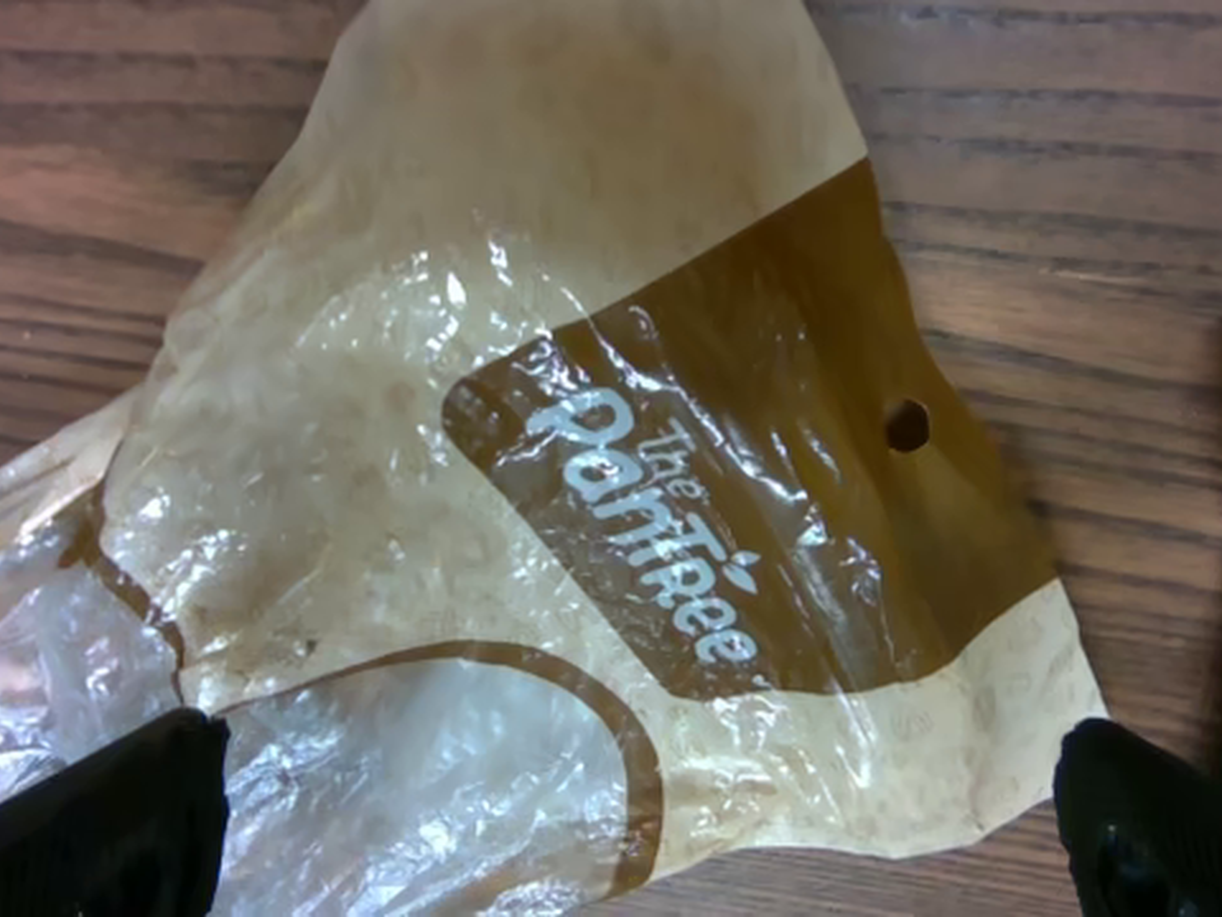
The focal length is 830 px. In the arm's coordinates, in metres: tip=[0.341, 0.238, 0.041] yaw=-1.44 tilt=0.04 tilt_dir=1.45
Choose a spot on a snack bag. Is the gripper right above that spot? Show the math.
Snack bag: at (617, 510)
Where the gripper would land: (668, 628)
Gap right in the picture ≈ -0.006 m
Gap up in the picture ≈ 0.020 m
Picture right, in the arm's axes = (cos(yaw), sin(yaw)) = (cos(-1.44), sin(-1.44)) = (0.130, -0.991)
Picture up, in the arm's axes = (-sin(yaw), cos(yaw)) = (0.991, 0.130)
Move = gap right × picture right + gap up × picture up = -0.006 × (0.130, -0.991) + 0.020 × (0.991, 0.130) = (0.019, 0.009) m
Goal = tip + move = (0.341, 0.238) + (0.019, 0.009) = (0.360, 0.247) m
Distance to move = √(0.019² + 0.009²) = 0.021 m
Lined up (within 0.02 m)? 0.021 ≥ 0.02, so no
